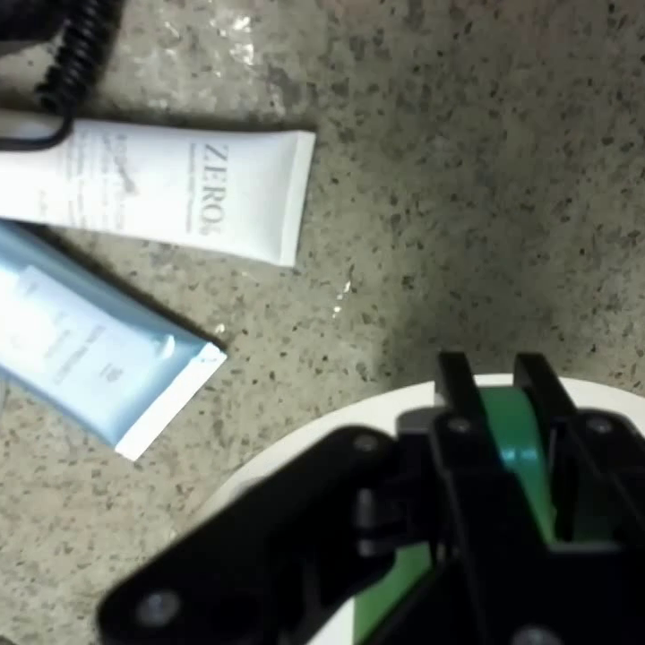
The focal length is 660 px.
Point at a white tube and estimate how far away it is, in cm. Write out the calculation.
Location: (198, 189)
Edges: (91, 230), (109, 122)
Size in pixels = √((109 − 91)² + (230 − 122)²) = 109 px
Physical size ≈ 3.2 cm
Distance = focal length × physical size ÷ size in pixels = 660 × 3.2 ÷ 109 = 19.4 cm
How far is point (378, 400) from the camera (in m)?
0.261
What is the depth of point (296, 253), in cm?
22.7
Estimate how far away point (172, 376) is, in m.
0.237
